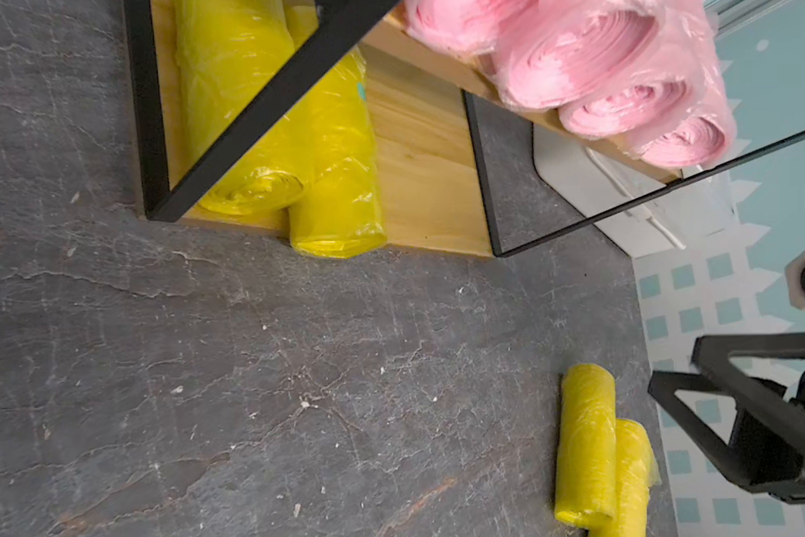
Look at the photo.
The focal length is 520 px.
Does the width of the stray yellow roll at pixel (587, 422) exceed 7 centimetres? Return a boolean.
False

